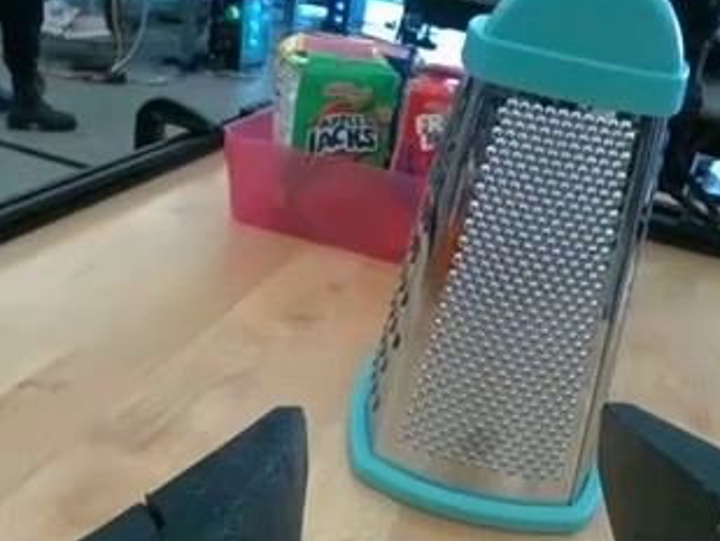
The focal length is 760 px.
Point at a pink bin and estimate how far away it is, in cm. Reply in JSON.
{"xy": [315, 204], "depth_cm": 54.8}
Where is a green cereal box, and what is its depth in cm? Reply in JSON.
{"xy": [343, 106], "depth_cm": 54.2}
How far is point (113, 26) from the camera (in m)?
4.10
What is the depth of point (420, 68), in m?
0.57
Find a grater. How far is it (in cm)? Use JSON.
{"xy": [525, 271], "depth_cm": 28.7}
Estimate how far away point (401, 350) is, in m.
0.32
